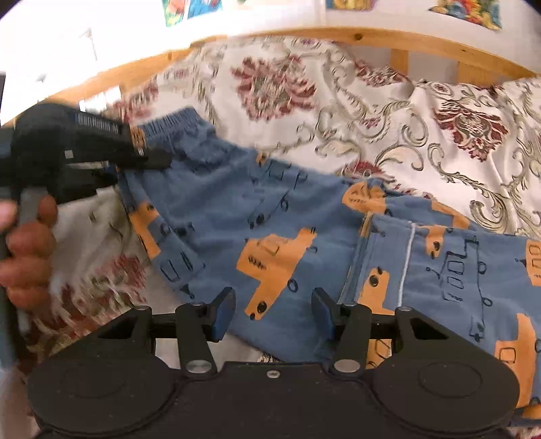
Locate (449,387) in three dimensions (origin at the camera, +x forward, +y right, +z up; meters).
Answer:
(0.041, 0.042, -0.038)

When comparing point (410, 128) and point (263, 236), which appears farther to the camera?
point (410, 128)

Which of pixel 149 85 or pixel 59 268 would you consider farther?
pixel 149 85

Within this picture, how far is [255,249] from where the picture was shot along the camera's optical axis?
7.83 inches

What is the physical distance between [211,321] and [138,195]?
0.486 feet

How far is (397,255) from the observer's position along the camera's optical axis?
0.567 feet

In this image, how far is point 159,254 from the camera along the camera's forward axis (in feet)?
0.62

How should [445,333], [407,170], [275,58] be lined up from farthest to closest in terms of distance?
[275,58] → [407,170] → [445,333]

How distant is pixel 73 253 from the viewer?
0.18 m

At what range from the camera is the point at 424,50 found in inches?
16.84

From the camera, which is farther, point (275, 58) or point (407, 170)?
point (275, 58)

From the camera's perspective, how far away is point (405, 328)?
70 millimetres

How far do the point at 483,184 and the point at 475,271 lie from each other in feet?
0.56

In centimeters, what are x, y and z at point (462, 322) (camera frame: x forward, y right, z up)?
(12.6, 12.5, -6.0)

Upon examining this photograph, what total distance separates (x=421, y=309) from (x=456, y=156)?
0.28 metres

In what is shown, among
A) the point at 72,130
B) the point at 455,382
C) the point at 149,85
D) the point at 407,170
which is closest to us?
the point at 455,382

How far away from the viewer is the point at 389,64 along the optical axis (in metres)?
0.49

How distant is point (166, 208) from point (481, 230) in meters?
0.29

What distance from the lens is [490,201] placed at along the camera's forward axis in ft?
0.71

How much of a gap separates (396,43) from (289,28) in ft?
0.94

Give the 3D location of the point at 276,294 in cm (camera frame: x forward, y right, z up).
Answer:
(17.3, 0.2, -4.3)

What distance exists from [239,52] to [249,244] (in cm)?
43.1

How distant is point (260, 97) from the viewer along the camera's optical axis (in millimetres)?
379
